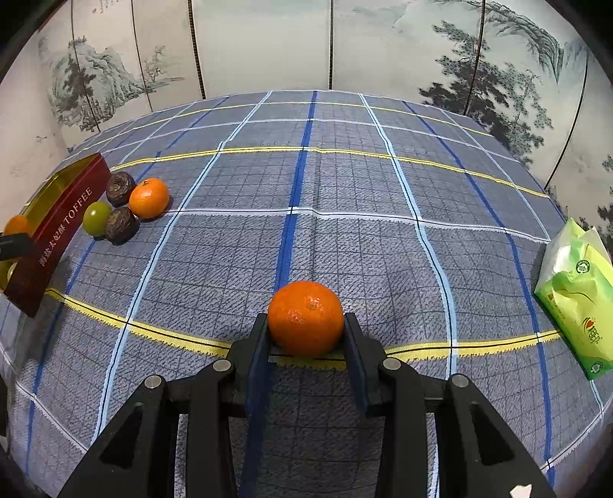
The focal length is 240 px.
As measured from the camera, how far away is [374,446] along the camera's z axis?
0.280 feet

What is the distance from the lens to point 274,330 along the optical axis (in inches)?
4.15

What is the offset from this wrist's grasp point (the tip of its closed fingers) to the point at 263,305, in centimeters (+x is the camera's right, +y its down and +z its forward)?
(-2.5, -1.0, 0.6)

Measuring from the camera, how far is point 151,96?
796 millimetres

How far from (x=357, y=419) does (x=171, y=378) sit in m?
0.10

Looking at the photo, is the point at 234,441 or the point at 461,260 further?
the point at 461,260

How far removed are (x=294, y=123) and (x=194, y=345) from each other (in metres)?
0.31

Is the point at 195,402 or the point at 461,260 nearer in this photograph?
the point at 195,402

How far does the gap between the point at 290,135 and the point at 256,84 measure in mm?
662

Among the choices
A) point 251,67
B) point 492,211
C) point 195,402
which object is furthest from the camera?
point 251,67

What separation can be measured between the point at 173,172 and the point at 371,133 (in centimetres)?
26.0

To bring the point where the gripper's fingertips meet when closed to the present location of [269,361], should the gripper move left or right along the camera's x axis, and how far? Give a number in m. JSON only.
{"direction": "left", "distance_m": 0.020}

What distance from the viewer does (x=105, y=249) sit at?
0.17 m

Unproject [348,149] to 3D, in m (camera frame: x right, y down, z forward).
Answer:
(0.051, -0.129, 0.249)

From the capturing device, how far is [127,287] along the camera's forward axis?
0.14m

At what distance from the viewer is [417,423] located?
0.156ft

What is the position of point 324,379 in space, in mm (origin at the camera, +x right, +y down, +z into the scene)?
(10, 61, 109)

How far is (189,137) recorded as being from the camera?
0.978ft

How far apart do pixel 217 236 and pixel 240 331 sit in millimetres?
78

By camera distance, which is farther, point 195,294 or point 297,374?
point 195,294

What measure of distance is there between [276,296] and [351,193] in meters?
0.12

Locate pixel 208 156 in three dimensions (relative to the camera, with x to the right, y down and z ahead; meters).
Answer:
(-0.115, -0.125, 0.249)

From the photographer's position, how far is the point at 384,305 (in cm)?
13.3

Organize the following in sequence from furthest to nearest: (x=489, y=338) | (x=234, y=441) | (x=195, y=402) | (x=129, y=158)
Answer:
1. (x=129, y=158)
2. (x=489, y=338)
3. (x=234, y=441)
4. (x=195, y=402)

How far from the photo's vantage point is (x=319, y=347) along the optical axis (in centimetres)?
10.3

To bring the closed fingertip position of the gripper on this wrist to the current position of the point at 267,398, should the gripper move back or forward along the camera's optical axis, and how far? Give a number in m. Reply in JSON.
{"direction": "back", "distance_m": 0.026}

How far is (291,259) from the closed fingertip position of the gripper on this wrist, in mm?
46
